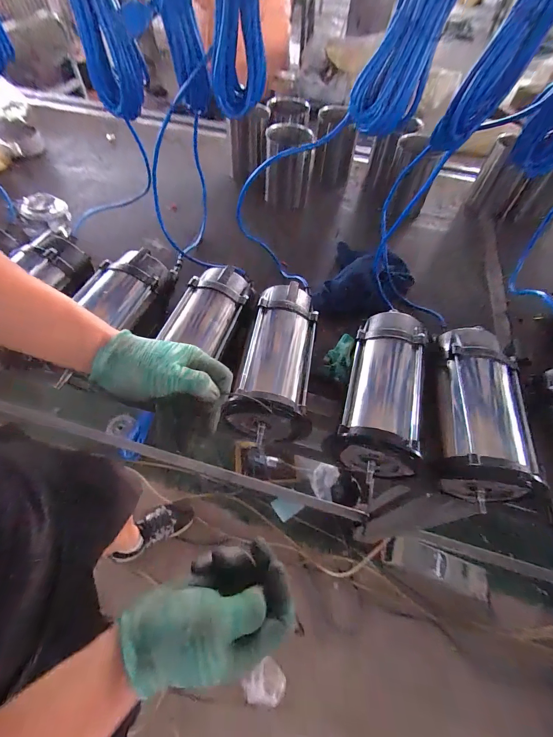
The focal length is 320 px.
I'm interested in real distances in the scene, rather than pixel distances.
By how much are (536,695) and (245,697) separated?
0.911 m

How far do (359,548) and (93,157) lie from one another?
1671mm

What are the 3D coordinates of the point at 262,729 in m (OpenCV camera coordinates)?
(-0.041, 1.054, 0.925)

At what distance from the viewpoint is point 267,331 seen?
55.7 cm

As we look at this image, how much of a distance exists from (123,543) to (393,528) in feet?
2.936

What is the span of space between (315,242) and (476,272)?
19.33 inches

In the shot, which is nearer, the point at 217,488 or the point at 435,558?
the point at 435,558

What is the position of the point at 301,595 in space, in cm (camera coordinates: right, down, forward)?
(8.9, 80.1, 112.0)

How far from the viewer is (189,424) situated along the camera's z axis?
1.336 m

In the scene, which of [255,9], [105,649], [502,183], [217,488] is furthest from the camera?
[217,488]

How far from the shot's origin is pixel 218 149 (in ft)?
3.185

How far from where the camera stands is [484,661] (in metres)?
1.012

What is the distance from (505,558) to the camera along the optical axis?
1010 mm

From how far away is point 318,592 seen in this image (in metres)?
1.121

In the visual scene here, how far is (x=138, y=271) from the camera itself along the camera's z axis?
22.43 inches

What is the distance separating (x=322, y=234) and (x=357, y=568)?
1126 millimetres

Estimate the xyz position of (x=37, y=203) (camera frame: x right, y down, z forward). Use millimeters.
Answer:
(-563, -388, 745)

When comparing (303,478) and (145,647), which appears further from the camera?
(303,478)

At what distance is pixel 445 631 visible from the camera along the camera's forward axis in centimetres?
102.7

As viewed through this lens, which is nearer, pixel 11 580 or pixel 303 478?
pixel 11 580

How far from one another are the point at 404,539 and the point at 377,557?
111 mm

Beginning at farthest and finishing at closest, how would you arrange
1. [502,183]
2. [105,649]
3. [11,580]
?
[502,183], [11,580], [105,649]

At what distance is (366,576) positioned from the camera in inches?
42.82
